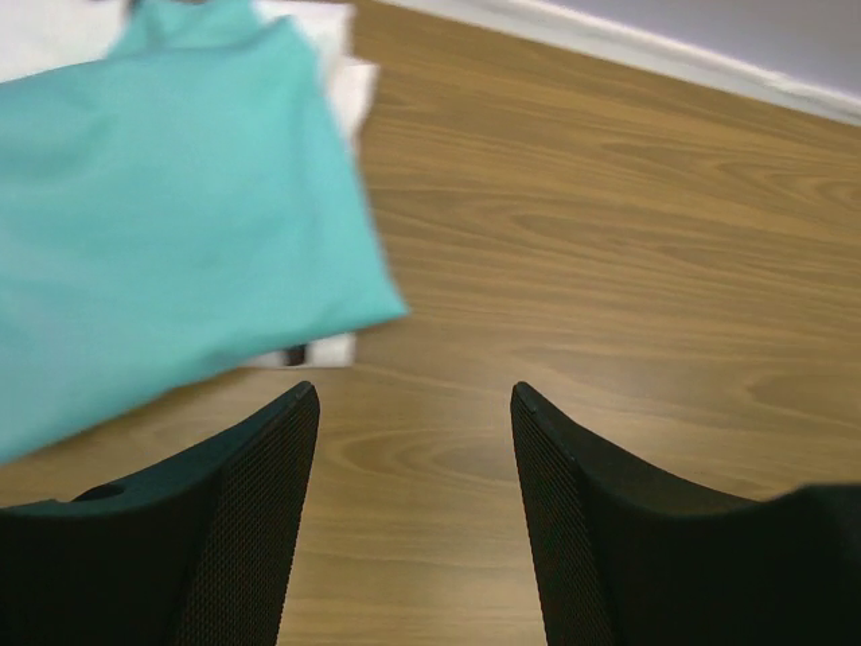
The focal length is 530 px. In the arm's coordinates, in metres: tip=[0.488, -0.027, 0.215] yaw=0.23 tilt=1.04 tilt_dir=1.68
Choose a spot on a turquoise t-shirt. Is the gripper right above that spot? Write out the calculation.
Turquoise t-shirt: pixel (163, 217)
Where the gripper would land: (360, 404)
Offset right in the image ≈ -0.103 m
Offset up in the image ≈ 0.090 m
Image right, in the arm's axes = (cos(yaw), sin(yaw)) = (cos(0.23), sin(0.23)) = (0.974, 0.228)
Image up, in the arm's axes = (-sin(yaw), cos(yaw)) = (-0.228, 0.974)
Move = offset right · image right + offset up · image up = -0.103 · (0.974, 0.228) + 0.090 · (-0.228, 0.974) = (-0.121, 0.064) m
Target = tip + move = (0.488, -0.027) + (-0.121, 0.064) = (0.367, 0.037) m
Length of the move = √((-0.121)² + 0.064²) = 0.137 m
Lined up (within 0.02 m)? 0.137 ≥ 0.02, so no
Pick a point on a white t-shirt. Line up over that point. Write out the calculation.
White t-shirt: pixel (353, 101)
Where the gripper would land: (360, 404)
Offset right in the image ≈ -0.011 m
Offset up in the image ≈ 0.190 m
Image right, in the arm's axes = (cos(yaw), sin(yaw)) = (cos(0.23), sin(0.23)) = (0.974, 0.228)
Image up, in the arm's axes = (-sin(yaw), cos(yaw)) = (-0.228, 0.974)
Move = offset right · image right + offset up · image up = -0.011 · (0.974, 0.228) + 0.190 · (-0.228, 0.974) = (-0.054, 0.183) m
Target = tip + move = (0.488, -0.027) + (-0.054, 0.183) = (0.434, 0.156) m
Length of the move = √((-0.054)² + 0.183²) = 0.191 m
Lined up already (within 0.02 m)? 0.191 ≥ 0.02, so no
